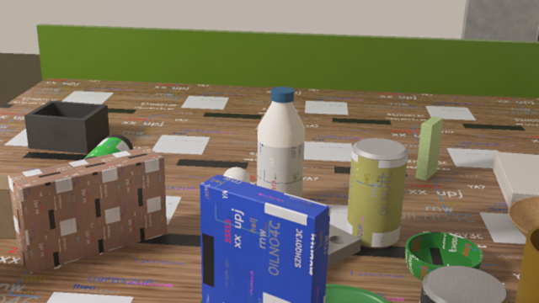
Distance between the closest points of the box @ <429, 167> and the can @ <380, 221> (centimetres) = 17.7
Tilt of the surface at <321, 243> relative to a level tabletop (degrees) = 90
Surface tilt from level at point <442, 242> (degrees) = 82
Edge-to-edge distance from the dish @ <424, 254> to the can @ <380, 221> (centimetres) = 2.5
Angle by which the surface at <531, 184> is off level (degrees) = 0
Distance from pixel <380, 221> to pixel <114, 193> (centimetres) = 31.4
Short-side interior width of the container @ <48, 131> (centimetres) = 7.2
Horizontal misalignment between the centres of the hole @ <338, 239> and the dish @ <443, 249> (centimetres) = 12.2
